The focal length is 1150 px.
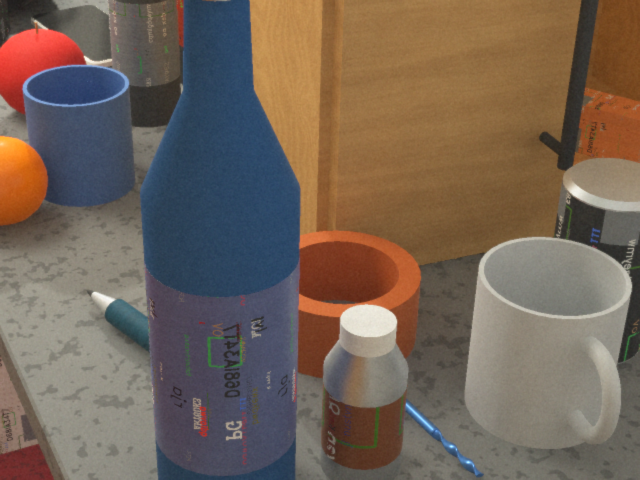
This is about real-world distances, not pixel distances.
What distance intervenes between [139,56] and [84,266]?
0.244 meters

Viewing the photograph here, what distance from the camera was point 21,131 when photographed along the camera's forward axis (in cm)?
101.7

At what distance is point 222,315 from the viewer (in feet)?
1.759

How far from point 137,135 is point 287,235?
511mm

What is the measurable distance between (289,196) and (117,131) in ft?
1.284

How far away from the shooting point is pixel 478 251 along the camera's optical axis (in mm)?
852

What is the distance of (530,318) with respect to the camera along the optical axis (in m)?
0.629

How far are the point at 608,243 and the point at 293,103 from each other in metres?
0.243

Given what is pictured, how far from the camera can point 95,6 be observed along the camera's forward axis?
1274 millimetres

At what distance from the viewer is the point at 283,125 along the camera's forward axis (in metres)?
0.830

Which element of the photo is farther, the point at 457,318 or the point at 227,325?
the point at 457,318

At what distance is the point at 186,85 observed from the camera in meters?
0.509

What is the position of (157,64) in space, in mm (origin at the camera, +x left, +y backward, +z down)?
(142, -1002, -153)

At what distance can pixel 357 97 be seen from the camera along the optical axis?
0.745 m

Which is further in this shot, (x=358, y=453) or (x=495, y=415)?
(x=495, y=415)

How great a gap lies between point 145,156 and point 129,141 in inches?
2.79

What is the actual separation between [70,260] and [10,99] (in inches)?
9.55

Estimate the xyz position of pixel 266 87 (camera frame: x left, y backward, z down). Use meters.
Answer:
(0.040, -0.851, -0.113)

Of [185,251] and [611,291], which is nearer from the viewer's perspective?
[185,251]

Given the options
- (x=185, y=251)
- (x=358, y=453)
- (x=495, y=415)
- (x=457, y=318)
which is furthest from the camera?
(x=457, y=318)

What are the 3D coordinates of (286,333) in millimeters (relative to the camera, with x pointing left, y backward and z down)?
(16, -564, 46)

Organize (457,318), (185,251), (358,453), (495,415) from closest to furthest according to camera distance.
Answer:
(185,251)
(358,453)
(495,415)
(457,318)

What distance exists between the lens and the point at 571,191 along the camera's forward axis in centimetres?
69.5
